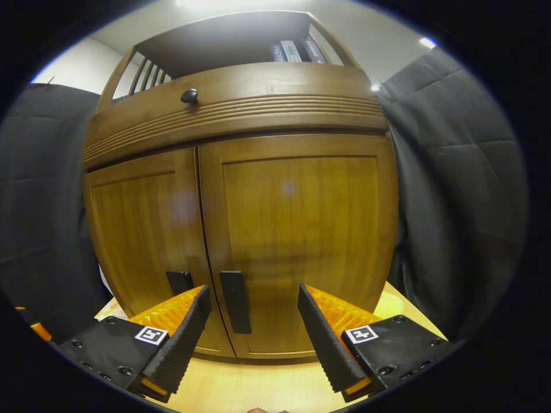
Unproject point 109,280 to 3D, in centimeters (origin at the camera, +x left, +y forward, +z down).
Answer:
(36.4, 25.1, 18.7)

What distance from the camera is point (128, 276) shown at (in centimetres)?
24.9

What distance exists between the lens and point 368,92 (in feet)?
0.697

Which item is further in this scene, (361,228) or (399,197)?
(399,197)

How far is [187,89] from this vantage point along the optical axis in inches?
8.16

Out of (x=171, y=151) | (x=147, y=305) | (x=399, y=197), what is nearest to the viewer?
(x=171, y=151)

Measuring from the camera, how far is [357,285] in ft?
0.804

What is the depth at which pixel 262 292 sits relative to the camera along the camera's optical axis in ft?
0.803

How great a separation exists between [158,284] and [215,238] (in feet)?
0.530

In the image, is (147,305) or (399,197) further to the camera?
(399,197)

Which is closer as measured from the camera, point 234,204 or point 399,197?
point 234,204

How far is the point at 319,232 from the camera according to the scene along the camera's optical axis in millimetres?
231

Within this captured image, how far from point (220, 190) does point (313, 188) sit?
115mm

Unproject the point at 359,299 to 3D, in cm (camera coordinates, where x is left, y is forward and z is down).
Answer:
(-14.6, 25.0, 17.2)

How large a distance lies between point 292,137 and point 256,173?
6.9 centimetres

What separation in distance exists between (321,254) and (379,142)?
19.4 cm

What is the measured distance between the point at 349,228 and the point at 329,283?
97 mm

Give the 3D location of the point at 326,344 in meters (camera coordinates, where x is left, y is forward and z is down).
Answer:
(-0.030, 0.069, 0.082)

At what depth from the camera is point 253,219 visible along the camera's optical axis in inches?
9.00

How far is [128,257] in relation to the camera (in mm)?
241

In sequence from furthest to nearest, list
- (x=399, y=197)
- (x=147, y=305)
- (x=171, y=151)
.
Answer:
(x=399, y=197)
(x=147, y=305)
(x=171, y=151)

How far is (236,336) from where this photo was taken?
266 millimetres

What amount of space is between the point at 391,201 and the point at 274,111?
0.211 metres
